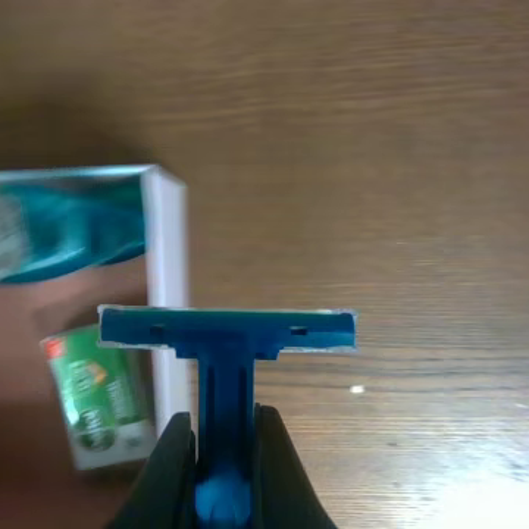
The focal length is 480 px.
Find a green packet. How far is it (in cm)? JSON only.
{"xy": [96, 372], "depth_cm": 29.0}
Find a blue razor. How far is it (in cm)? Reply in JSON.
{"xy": [227, 338], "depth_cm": 8.0}
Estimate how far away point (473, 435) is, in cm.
29.7
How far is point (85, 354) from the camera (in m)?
0.290
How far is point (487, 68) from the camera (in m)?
0.279
